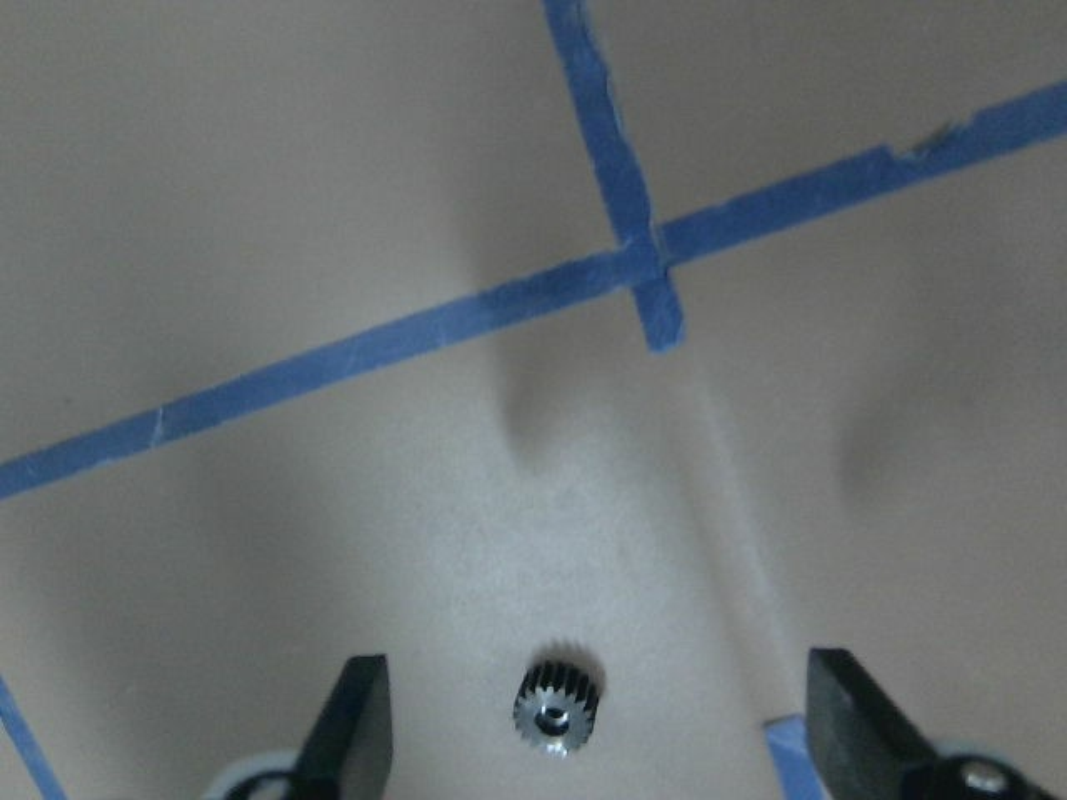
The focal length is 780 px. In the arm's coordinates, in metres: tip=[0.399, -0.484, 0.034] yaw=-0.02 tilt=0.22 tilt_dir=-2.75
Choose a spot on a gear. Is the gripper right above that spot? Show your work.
Gear: at (557, 699)
Where the gripper would land: (615, 589)
Offset right in the image: about -0.015 m
Offset up in the image: about -0.029 m
Image right, in the arm's axes = (cos(yaw), sin(yaw)) = (cos(-0.02), sin(-0.02)) = (1.000, -0.020)
Image up, in the arm's axes = (-sin(yaw), cos(yaw)) = (0.020, 1.000)
Move = offset right * image right + offset up * image up = -0.015 * (1.000, -0.020) + (-0.029) * (0.020, 1.000) = (-0.016, -0.029) m
Goal = tip + move = (0.399, -0.484) + (-0.016, -0.029) = (0.383, -0.513) m
Distance to move = sqrt((-0.016)^2 + (-0.029)^2) = 0.033 m
Lined up (within 0.02 m)? 0.033 >= 0.02, so no
